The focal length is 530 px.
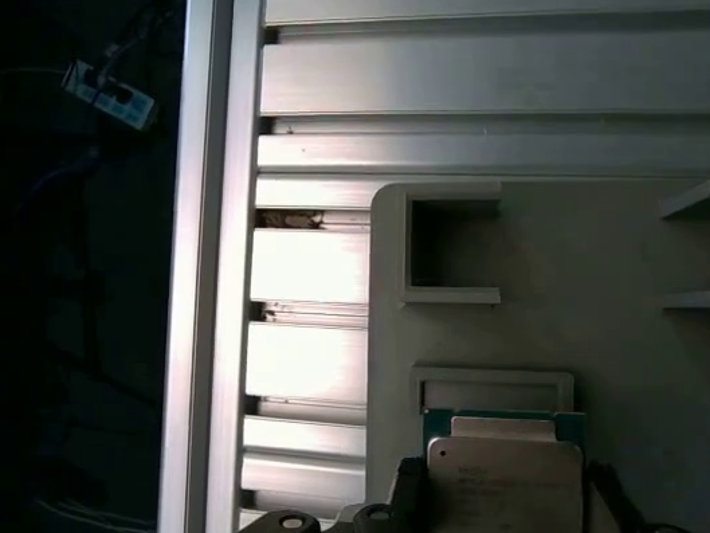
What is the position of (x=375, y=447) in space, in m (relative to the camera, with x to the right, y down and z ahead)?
(0.007, 0.067, 0.195)

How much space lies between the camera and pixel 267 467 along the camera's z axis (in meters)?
0.216

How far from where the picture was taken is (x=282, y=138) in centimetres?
22.5

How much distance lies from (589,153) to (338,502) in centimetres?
16.3

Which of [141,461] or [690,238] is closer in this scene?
[690,238]

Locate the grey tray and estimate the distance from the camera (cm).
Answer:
[685,247], 17.7 cm

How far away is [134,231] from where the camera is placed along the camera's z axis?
1.170 meters

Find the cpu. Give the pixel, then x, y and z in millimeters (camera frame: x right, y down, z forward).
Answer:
(505, 504), at (36, 57, 124)

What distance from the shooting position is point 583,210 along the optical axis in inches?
7.34

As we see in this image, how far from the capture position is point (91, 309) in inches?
46.65

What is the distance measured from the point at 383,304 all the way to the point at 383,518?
0.102 m

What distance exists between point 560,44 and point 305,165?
0.109 metres

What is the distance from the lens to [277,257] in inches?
8.71

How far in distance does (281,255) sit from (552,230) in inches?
4.17

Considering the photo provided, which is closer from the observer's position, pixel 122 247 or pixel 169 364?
pixel 169 364

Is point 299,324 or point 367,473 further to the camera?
point 299,324

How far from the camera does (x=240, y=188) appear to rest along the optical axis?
0.224 metres

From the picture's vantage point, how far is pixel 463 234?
0.643 feet

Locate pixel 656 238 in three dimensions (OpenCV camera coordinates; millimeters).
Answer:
(103, -10, 180)
